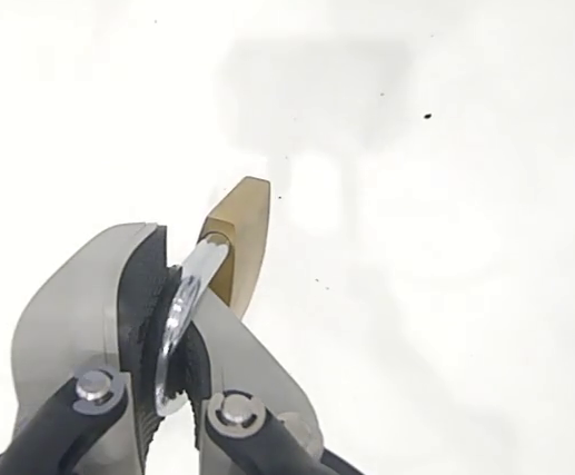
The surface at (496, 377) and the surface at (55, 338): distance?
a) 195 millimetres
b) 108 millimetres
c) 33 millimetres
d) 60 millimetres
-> a
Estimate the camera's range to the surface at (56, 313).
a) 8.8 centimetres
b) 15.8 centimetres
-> a
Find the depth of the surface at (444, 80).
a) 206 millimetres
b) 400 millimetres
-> a
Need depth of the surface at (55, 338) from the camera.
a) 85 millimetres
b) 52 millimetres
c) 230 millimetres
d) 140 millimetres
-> a
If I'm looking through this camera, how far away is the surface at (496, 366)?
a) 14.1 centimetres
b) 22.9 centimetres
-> b
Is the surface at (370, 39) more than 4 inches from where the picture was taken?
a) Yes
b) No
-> a
